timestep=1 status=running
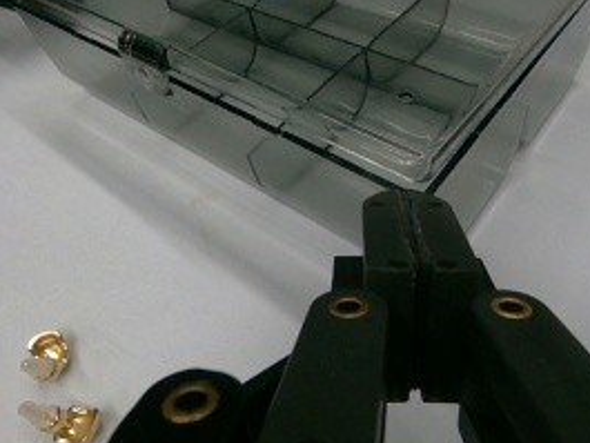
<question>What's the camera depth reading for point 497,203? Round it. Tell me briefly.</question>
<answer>The distance between the lens and point 497,203 is 15 cm.</answer>
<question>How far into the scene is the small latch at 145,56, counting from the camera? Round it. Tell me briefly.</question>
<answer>From the lens, the small latch at 145,56 is about 15 cm away.</answer>
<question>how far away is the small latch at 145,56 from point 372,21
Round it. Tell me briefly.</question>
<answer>Between point 372,21 and the small latch at 145,56, the distance is 12 cm.</answer>
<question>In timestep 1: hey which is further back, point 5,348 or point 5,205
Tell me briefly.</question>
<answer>When point 5,348 and point 5,205 are compared by camera distance, the farther is point 5,205.</answer>
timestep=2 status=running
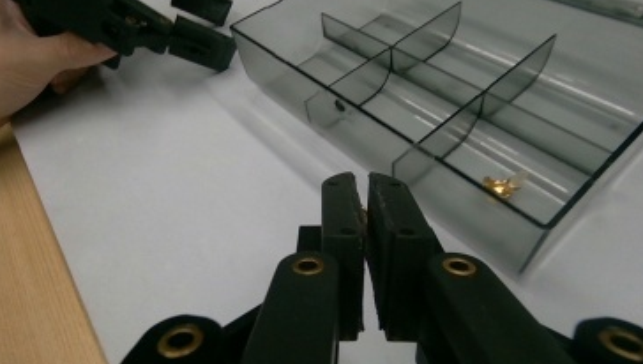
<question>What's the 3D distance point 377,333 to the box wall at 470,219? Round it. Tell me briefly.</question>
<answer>The box wall at 470,219 lies at a distance from point 377,333 of about 5 cm.</answer>
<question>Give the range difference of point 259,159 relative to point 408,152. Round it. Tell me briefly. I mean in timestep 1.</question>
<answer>Taking point 408,152 as the reference, point 259,159 is farther away by 5 cm.</answer>
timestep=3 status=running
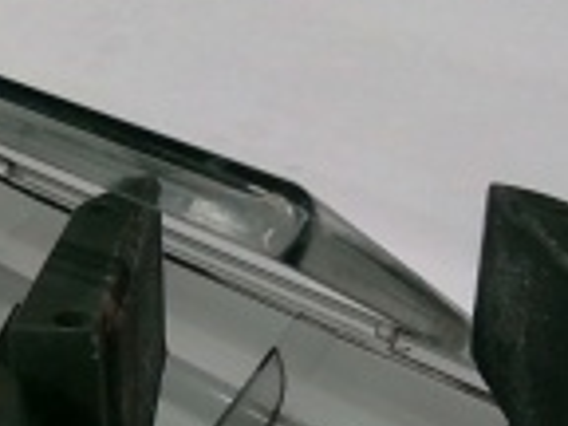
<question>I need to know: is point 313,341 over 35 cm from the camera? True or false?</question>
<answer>false</answer>
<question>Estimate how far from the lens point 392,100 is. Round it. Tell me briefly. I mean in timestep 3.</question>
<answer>In camera coordinates, point 392,100 has a depth of 30 cm.</answer>
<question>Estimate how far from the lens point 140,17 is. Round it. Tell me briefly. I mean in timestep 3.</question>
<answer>The distance between the lens and point 140,17 is 36 cm.</answer>
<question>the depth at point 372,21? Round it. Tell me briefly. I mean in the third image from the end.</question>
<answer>The distance between the lens and point 372,21 is 22 cm.</answer>
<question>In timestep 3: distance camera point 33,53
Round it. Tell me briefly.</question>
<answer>Point 33,53 appears at a camera distance of 36 cm.</answer>
